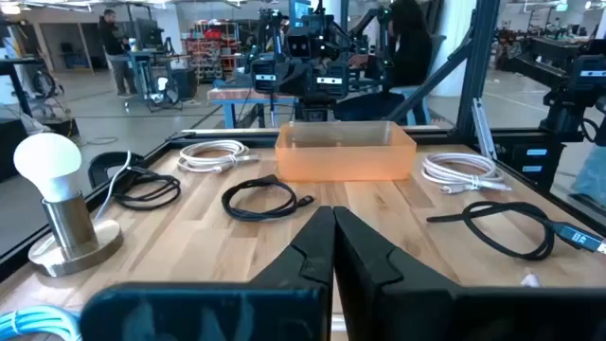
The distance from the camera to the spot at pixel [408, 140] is 0.58 m.
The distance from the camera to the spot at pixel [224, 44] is 4.47 m.
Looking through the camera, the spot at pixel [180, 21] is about 4.39 m away.
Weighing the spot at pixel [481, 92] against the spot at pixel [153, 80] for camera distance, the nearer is the spot at pixel [481, 92].
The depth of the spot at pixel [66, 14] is 4.36 m.
